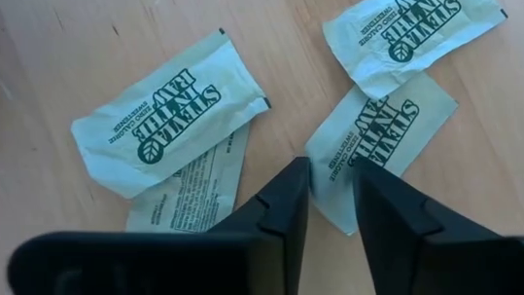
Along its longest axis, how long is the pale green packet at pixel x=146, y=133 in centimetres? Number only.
5.8

